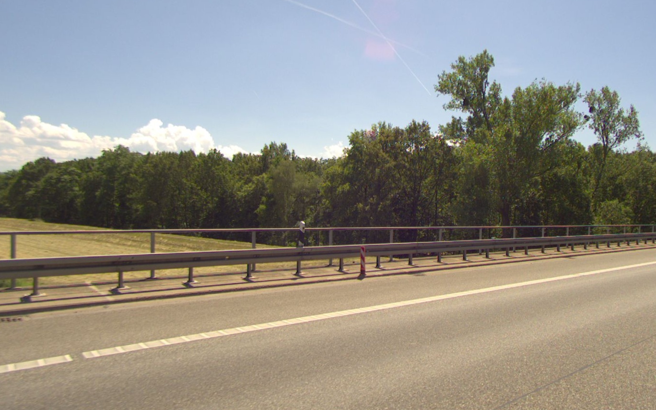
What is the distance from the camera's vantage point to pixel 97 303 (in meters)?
8.04

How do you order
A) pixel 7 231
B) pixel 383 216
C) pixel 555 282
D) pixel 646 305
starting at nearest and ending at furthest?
pixel 646 305
pixel 7 231
pixel 555 282
pixel 383 216

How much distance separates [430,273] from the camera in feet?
40.2

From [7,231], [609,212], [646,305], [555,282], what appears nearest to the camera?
[646,305]

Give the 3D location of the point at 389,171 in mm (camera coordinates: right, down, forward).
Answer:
(9908, -5100, 75666)

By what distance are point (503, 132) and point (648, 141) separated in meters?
32.4

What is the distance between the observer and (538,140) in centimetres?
6538

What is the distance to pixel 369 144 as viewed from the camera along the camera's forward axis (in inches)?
3130

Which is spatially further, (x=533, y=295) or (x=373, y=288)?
(x=373, y=288)

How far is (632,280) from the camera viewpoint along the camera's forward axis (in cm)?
1089

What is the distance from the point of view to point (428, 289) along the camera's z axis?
9512 mm

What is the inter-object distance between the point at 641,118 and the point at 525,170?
28009 millimetres

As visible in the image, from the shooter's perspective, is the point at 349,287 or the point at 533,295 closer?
the point at 533,295

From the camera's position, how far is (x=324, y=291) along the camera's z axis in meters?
9.35

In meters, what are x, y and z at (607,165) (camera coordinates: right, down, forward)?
(46.70, -6.30, 76.92)

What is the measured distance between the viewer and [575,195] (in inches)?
2599

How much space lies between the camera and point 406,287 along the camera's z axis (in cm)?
990

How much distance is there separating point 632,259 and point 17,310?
59.7 feet

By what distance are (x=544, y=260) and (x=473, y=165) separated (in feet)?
162

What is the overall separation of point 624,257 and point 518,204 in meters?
62.2

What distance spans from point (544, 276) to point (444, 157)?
6910cm

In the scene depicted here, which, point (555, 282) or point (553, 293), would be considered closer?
point (553, 293)

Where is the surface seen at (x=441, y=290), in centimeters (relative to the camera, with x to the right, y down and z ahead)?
(232, 166, 947)
